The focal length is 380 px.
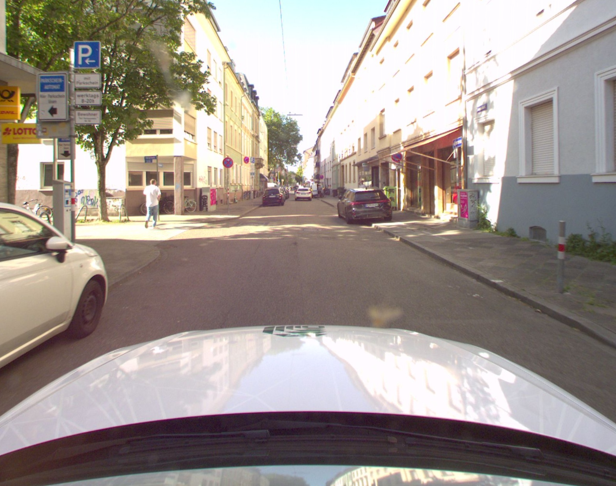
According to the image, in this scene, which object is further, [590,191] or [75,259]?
[590,191]

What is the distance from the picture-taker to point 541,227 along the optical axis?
9.40 meters

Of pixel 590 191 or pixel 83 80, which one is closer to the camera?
pixel 83 80

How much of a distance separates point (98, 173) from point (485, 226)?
50.5ft

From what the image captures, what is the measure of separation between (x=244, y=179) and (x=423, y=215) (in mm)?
28757

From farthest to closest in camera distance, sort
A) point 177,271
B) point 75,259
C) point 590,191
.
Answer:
point 590,191, point 177,271, point 75,259

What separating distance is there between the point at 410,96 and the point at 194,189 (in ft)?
43.3

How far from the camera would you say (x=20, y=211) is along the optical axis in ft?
9.82

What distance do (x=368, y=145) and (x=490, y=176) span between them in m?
18.5

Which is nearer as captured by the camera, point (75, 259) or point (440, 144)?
point (75, 259)

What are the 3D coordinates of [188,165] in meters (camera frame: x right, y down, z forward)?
(-7.14, -4.58, 21.67)

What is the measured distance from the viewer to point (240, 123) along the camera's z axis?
1531 inches

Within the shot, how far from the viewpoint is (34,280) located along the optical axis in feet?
10.0

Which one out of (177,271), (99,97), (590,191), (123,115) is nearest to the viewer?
(99,97)

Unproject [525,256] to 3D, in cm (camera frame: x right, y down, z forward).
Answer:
(423, 20, 779)

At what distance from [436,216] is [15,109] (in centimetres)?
1433

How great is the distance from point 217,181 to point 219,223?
43.4 feet

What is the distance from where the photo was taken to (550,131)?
887cm

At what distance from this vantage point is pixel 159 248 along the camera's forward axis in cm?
896

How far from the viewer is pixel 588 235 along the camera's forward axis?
7.82 meters

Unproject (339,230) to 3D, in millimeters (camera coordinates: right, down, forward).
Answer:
(1013, -454, 12844)

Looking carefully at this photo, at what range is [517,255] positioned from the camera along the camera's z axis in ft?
25.9

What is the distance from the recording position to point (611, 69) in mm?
6789
